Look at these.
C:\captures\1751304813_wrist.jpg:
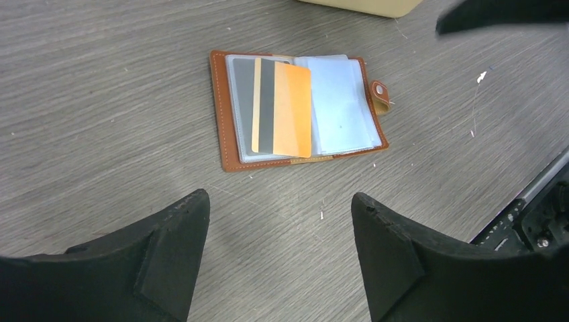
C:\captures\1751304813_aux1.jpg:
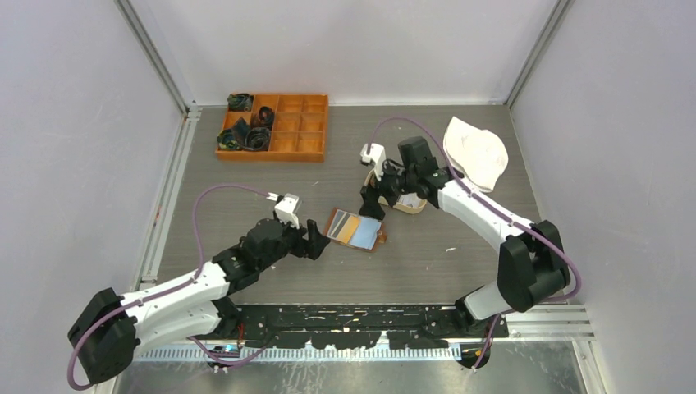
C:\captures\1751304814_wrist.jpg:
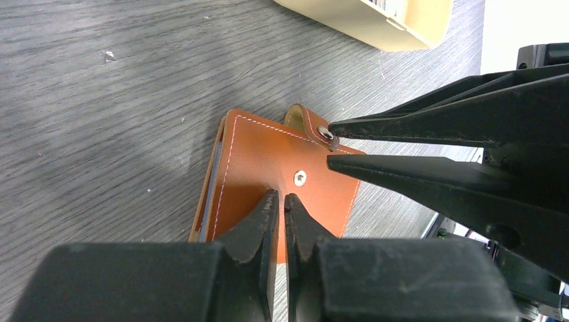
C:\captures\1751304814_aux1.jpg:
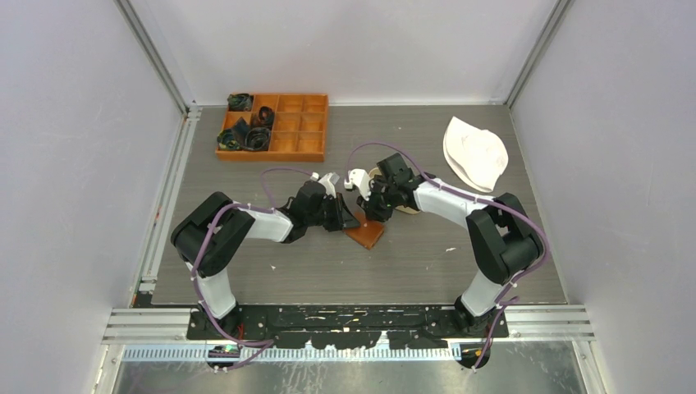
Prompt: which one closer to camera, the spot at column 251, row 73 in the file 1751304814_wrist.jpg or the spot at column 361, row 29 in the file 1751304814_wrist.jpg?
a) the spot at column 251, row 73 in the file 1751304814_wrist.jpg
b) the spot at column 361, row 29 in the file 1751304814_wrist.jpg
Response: a) the spot at column 251, row 73 in the file 1751304814_wrist.jpg

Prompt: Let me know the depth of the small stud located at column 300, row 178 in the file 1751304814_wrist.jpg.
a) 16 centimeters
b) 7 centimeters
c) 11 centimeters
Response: a) 16 centimeters

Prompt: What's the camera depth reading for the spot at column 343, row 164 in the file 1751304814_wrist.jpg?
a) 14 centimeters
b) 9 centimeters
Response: a) 14 centimeters

